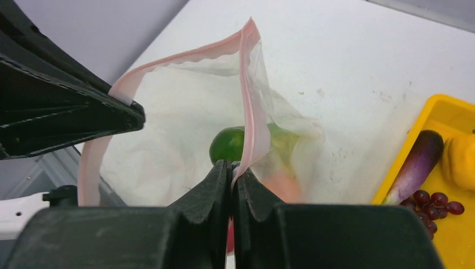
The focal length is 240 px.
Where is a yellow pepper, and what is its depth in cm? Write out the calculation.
Position in the image: (459, 145)
Edge pixels: (458, 135), (458, 186)
Apparent size = 186 − 135 = 51 px
Real size ≈ 7.5 cm
Distance = focal length × real size / apparent size = 240 × 7.5 / 51 = 35.3 cm
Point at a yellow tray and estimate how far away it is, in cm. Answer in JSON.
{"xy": [447, 114], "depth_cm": 40.1}
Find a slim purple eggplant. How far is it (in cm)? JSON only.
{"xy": [424, 155], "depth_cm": 37.3}
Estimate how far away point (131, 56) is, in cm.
69.4
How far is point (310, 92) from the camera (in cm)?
51.4
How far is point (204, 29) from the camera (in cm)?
65.7
